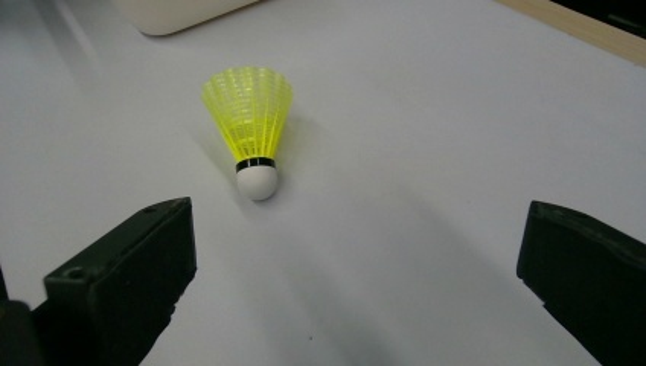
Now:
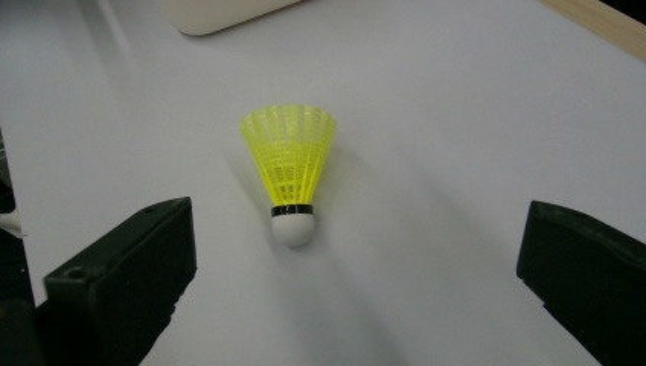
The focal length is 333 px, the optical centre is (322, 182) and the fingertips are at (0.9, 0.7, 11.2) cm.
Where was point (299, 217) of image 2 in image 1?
[261, 169]
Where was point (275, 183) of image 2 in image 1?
[236, 141]
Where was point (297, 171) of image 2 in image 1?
[257, 128]
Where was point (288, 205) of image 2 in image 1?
[250, 158]
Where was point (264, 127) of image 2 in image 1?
[222, 90]
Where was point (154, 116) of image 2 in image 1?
[121, 107]
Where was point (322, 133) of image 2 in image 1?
[277, 93]
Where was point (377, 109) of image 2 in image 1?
[332, 83]
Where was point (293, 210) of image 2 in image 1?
[255, 163]
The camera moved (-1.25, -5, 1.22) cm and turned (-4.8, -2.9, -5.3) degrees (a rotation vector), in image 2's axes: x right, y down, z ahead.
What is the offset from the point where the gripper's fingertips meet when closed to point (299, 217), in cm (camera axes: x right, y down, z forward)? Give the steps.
Same point in image 1: (261, 169)
Lens distortion: small
Without the rotation = (261, 169) rotated by (4.8, 2.9, 5.3) degrees = (281, 136)
Disparity in y = 136 - 217 = -81 px
Pixels from centre = 136 - 182 = -46 px
Depth = (focal length × move down - pixels from centre × move ahead) / disparity = (333 × (-5) - (-46) × 1.22) / (-81) = (-1665 - (-56.12)) / (-81) = -1608.88 / (-81) = 19.9 cm
Right of the camera = (x - centre x) × depth / focal length = (299 - 322) × 19.9 / 333 = -1.4 cm
Down from the camera = (y - centre y) × depth / focal length = (217 - 182) × 19.9 / 333 = 2.1 cm
From the fingertips = (right, down, depth) - fingertips = (-1.4, 2.1, 19.9) - (0.9, 0.7, 11.2) = (-2.3, 1.4, 8.7) cm
Between the fingers? no
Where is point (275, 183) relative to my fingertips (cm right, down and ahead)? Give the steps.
Same point in image 1: (236, 141)
Lens distortion: small
Without the rotation = (236, 141) rotated by (4.8, 2.9, 5.3) degrees = (258, 106)
Disparity in y = 106 - 183 = -77 px
Pixels from centre = 106 - 182 = -76 px
Depth = (focal length × move down - pixels from centre × move ahead) / disparity = (333 × (-5) - (-76) × 1.22) / (-77) = (-1665 - (-92.72)) / (-77) = -1572.28 / (-77) = 20.4 cm
Right of the camera = (x - centre x) × depth / focal length = (275 - 322) × 20.4 / 333 = -2.9 cm
Down from the camera = (y - centre y) × depth / focal length = (183 - 182) × 20.4 / 333 = 0.1 cm
From the fingertips = (right, down, depth) - fingertips = (-2.9, 0.1, 20.4) - (0.9, 0.7, 11.2) = (-3.8, -0.6, 9.2) cm
Between the fingers? no
